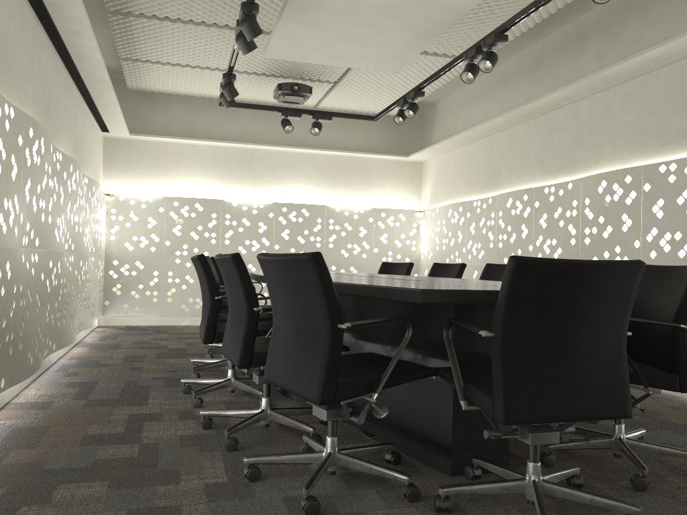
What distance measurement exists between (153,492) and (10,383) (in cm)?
134

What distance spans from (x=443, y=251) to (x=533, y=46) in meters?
2.35

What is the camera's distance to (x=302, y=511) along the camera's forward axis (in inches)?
67.8

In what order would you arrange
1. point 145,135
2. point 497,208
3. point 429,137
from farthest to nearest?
point 429,137 > point 145,135 > point 497,208

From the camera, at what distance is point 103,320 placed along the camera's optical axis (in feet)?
21.0

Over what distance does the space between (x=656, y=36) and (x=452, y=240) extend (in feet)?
10.2

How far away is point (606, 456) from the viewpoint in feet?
7.60

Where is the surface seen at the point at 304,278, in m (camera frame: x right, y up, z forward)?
(-0.12, -0.06, 1.77)

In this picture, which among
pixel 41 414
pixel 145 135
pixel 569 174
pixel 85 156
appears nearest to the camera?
pixel 41 414

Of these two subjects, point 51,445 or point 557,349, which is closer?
point 557,349

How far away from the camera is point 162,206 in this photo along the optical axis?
642 centimetres

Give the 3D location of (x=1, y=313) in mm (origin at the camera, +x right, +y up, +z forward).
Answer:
(-1464, -240, 2544)

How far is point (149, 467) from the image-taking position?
2056mm

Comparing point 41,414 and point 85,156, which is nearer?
point 41,414

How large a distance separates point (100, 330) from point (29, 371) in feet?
10.0

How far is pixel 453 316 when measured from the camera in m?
2.06

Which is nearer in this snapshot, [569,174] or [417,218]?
[569,174]

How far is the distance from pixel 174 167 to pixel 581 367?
18.8 feet

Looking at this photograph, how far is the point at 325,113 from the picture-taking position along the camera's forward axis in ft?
17.6

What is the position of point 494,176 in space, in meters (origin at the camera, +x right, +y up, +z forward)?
(1.45, 0.78, 5.71)

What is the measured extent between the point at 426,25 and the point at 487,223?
2562 mm

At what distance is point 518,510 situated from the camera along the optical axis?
1.77 metres

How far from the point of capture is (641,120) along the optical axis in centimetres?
392
